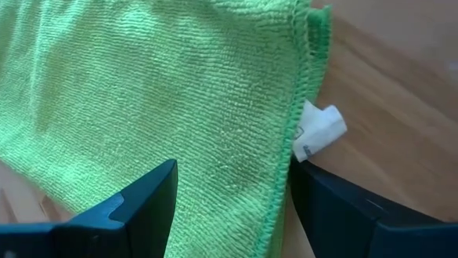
Query: Determine the lateral and vertical displacement of the end effector required to align it with the lime green towel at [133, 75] in the gripper's own frame. (Unit: m) Return JSON. Use signs: + is left and down.
Result: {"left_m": 0.058, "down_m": -0.030}
Query: How far ahead of the fingertips, along the gripper's axis, is the lime green towel? (Unit: m) Return JSON.
Result: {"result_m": 0.060}
